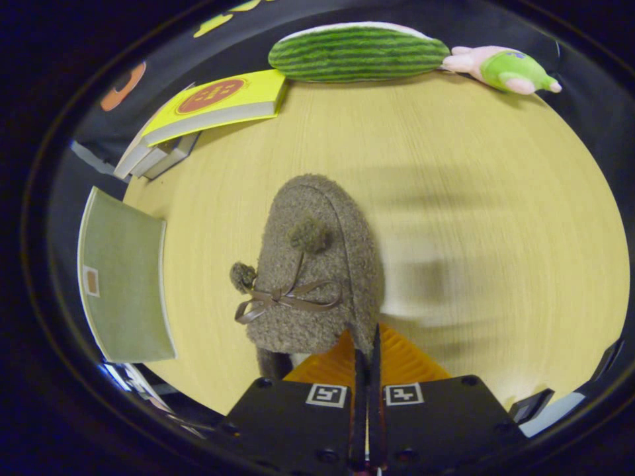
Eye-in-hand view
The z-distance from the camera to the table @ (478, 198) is 0.174 meters.
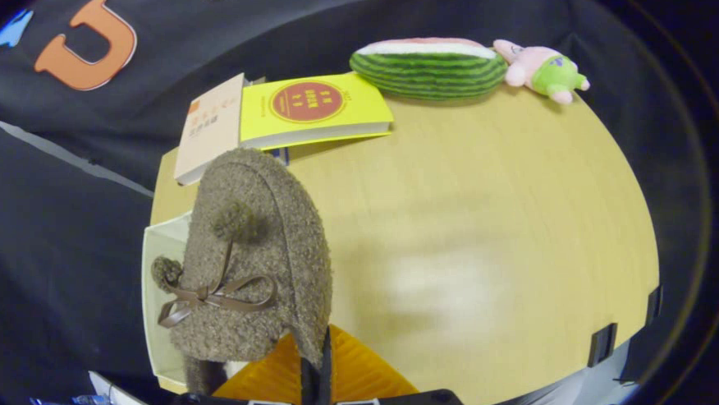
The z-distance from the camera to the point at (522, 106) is 0.458 meters.
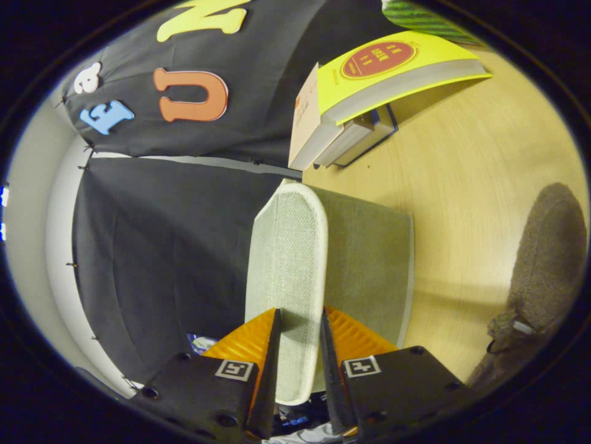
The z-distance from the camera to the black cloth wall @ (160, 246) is 0.824 meters.
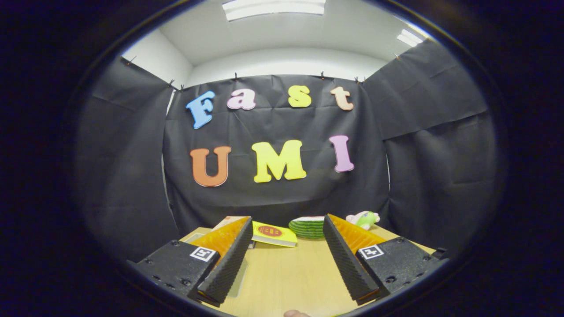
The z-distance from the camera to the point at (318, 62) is 1.201 meters.
